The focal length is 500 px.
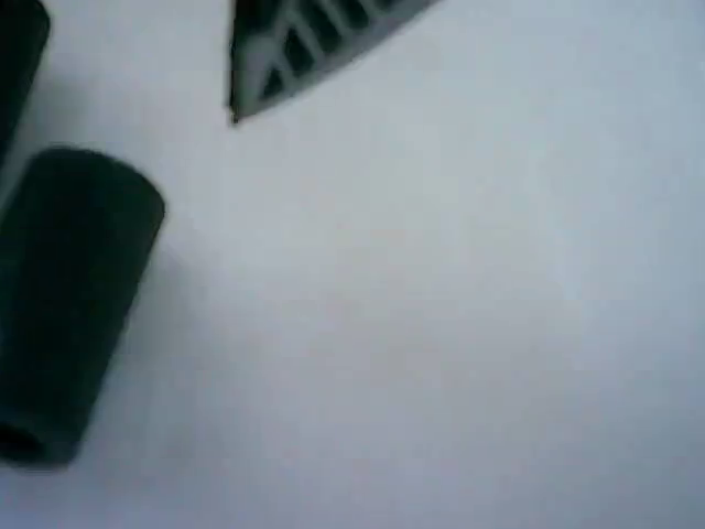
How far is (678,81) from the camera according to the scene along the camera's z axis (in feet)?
0.498

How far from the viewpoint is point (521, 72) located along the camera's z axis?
0.154 metres

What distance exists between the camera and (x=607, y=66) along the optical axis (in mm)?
152

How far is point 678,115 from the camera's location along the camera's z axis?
15.6 cm

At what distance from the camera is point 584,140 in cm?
16.1

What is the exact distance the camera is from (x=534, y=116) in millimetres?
159

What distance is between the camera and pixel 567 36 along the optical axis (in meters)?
0.149

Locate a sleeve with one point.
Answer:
(72, 299)

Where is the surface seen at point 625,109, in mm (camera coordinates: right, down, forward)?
(87, -46, 157)

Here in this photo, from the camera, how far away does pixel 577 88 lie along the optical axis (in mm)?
155
